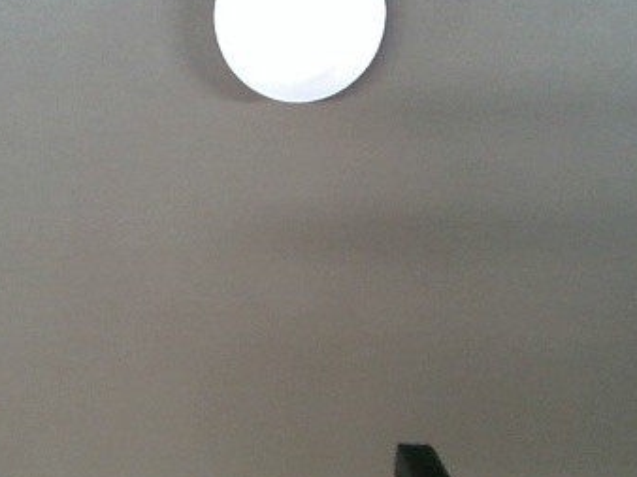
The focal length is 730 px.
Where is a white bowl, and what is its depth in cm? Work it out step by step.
Position in the image: (298, 17)
Opposite edges: (215, 14), (385, 14)
Size in pixels = 385 - 215 = 170 px
Real size ≈ 12.3 cm
Depth = focal length × real size / size in pixels = 730 × 12.3 / 170 = 52.8 cm
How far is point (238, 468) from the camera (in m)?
0.649
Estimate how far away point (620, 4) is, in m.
0.553
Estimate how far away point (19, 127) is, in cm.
57.2
